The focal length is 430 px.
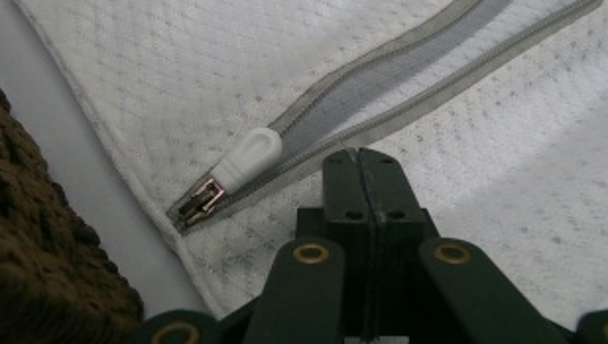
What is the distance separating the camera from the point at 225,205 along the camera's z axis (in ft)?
0.36

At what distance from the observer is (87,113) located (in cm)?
12.8

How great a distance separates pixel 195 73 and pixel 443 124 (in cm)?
7.9

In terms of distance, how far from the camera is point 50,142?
125mm

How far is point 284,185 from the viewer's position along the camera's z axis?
10.2 cm

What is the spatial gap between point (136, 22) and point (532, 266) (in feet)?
0.47

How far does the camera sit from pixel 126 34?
5.60 inches

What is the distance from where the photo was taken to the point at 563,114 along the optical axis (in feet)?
0.43

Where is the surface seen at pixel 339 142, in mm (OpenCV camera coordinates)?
(9, -8, 111)

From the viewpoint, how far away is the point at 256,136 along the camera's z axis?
9.6cm

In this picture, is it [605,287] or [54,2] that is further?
[54,2]

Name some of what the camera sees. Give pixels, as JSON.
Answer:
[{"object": "mesh", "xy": [524, 150]}]

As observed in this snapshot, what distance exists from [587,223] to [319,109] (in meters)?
0.08

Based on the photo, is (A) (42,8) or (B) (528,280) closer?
(B) (528,280)

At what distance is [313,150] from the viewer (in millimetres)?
110

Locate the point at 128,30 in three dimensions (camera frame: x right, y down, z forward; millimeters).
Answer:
(-59, -48, 143)

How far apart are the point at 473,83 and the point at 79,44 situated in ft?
0.42
